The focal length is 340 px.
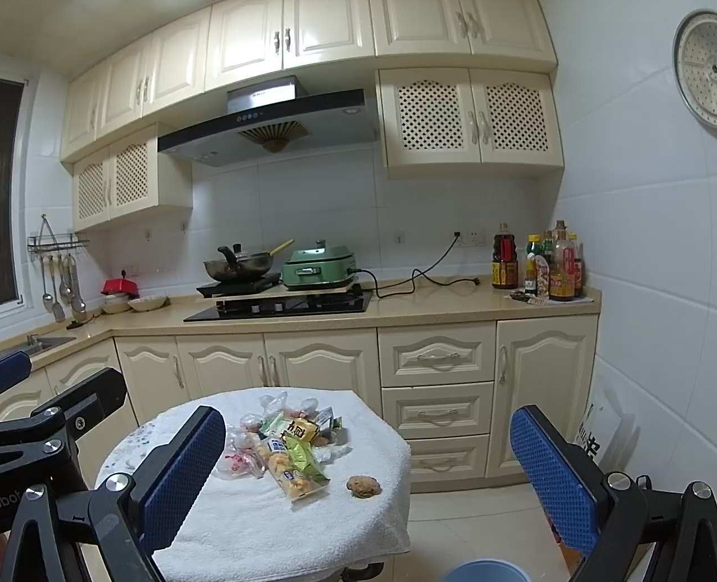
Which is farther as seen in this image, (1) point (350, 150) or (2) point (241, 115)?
(1) point (350, 150)

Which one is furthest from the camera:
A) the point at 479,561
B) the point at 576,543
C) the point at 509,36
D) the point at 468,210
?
the point at 468,210

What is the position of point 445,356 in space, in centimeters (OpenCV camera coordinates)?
(28.8, 21.5, 110.1)

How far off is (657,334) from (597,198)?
0.518 metres

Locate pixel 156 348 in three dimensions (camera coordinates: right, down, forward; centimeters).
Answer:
(-82.7, 22.6, 122.4)

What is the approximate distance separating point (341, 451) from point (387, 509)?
0.152 meters

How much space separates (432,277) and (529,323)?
634 mm

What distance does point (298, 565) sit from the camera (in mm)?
286

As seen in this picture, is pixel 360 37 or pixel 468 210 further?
pixel 468 210

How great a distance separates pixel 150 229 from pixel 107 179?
42.5 centimetres

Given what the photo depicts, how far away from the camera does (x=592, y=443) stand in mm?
797

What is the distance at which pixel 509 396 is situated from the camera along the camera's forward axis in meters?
1.095

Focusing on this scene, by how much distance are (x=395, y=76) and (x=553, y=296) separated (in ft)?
3.358

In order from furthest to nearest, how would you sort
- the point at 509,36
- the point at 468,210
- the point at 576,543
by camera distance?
1. the point at 468,210
2. the point at 509,36
3. the point at 576,543

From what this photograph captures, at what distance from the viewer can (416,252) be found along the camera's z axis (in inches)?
63.01

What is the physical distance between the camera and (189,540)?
30.6 cm

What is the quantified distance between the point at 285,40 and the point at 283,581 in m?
1.562

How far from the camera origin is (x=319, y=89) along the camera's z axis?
1322 millimetres

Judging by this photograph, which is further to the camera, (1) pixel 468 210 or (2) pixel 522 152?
(1) pixel 468 210

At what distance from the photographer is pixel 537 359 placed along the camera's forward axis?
1.059 metres

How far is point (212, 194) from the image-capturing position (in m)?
1.658

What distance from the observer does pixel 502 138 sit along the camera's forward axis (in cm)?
116.3

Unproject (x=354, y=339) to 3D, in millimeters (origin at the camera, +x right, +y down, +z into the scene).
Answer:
(-13, 158, 1126)
